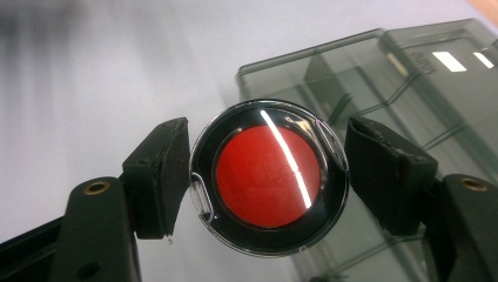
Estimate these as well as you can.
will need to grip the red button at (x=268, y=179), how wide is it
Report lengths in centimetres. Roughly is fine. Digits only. 3
